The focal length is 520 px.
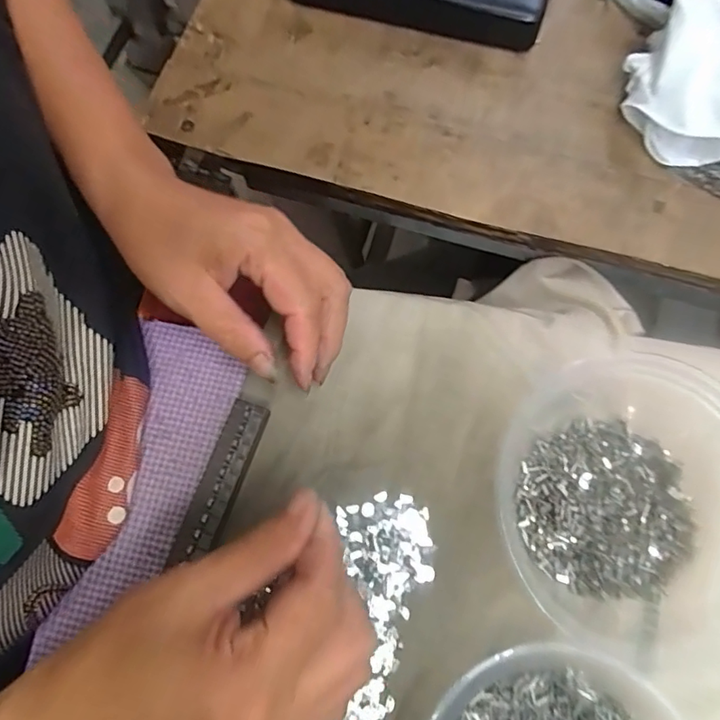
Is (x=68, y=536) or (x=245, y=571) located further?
(x=68, y=536)

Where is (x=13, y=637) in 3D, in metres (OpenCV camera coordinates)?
(-0.165, 0.133, 0.251)

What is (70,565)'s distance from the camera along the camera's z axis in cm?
25.1

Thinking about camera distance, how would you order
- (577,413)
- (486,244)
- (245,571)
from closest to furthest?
(245,571)
(577,413)
(486,244)

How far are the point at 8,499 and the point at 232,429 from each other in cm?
10.2

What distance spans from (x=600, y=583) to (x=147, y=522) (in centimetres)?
23.2

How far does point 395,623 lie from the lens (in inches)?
9.59

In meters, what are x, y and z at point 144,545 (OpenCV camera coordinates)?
(-0.109, 0.096, 0.266)

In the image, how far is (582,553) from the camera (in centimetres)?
25.0

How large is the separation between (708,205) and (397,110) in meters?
0.184

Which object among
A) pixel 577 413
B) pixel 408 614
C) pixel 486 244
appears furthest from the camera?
pixel 486 244

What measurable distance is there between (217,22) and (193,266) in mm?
188

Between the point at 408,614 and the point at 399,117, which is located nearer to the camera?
the point at 408,614

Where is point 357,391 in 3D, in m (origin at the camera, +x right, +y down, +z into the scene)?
(0.000, 0.018, 0.281)

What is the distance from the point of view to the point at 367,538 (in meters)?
0.256

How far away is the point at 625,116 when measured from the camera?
0.298 m

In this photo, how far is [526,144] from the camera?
29.9 cm

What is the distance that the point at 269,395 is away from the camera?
287mm

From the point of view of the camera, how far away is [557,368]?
28.4cm

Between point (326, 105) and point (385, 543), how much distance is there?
25.2 cm

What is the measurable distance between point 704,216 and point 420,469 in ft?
0.687

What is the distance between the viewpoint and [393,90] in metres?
0.315

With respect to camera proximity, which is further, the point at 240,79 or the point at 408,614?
the point at 240,79
